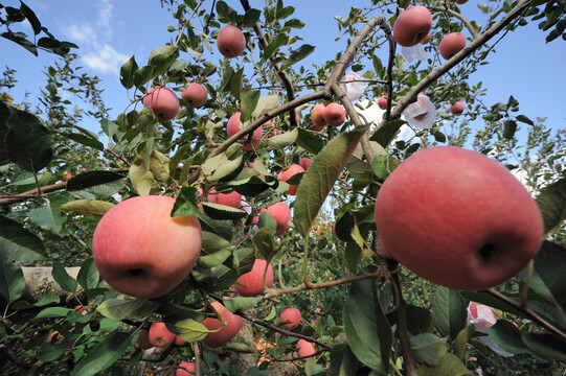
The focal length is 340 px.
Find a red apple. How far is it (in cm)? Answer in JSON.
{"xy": [458, 219], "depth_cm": 18.1}
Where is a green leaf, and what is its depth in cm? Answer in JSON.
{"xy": [322, 178], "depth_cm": 20.6}
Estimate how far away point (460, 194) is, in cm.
18.4
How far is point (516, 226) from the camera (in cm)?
17.8
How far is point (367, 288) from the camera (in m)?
0.220
